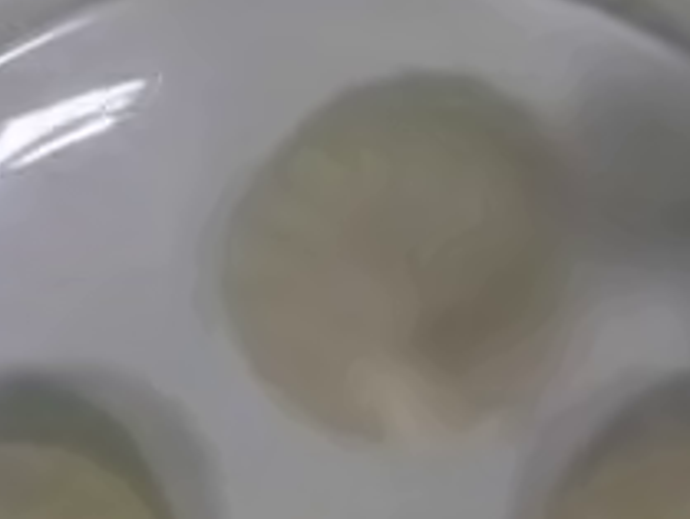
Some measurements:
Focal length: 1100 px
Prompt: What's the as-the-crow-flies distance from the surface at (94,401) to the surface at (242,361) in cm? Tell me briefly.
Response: About 3.8 cm, straight-line.

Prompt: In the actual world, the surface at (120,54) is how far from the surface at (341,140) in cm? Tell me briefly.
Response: Close to 5.5 cm.

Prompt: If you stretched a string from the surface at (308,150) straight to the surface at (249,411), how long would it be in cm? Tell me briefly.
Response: It comes to 6.9 cm.

